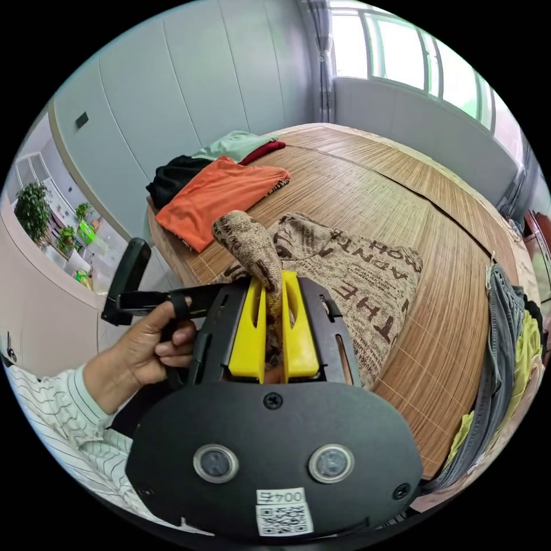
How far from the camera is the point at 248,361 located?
6.4 cm

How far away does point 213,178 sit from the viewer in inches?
19.40

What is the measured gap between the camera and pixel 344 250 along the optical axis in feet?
0.962

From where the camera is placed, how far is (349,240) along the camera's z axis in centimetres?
30.2

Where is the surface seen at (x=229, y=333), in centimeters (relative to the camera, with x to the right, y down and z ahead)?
(-2.4, 2.6, 7.4)

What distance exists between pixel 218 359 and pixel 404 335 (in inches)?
12.67

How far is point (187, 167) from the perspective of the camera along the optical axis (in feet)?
1.680

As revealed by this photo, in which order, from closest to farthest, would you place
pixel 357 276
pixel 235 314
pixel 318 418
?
pixel 318 418 < pixel 235 314 < pixel 357 276

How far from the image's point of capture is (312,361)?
0.064 meters

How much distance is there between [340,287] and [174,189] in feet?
2.139

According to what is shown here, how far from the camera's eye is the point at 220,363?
0.062 meters

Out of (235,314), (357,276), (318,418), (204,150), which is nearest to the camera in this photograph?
(318,418)

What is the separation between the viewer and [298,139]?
0.726 m

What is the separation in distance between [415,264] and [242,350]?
1.125ft

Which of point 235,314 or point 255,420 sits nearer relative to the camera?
point 255,420

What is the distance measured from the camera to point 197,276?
13.34 inches

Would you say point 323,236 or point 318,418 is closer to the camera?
point 318,418

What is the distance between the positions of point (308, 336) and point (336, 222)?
0.373 m

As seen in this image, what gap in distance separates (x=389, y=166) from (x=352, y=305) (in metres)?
0.757

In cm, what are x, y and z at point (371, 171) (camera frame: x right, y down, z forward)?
(38.5, -45.0, 50.1)

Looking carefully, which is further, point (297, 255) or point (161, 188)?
point (161, 188)

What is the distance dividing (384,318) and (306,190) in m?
0.429

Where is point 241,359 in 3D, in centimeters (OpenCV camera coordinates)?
(-1.6, 3.4, 6.5)
